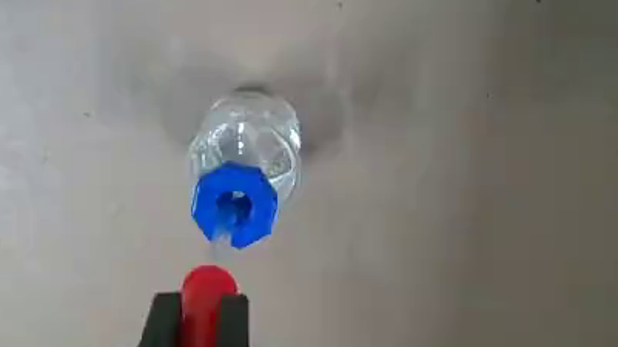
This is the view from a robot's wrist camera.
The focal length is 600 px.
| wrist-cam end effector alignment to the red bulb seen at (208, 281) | 0.1cm to the right and 1.0cm up. |
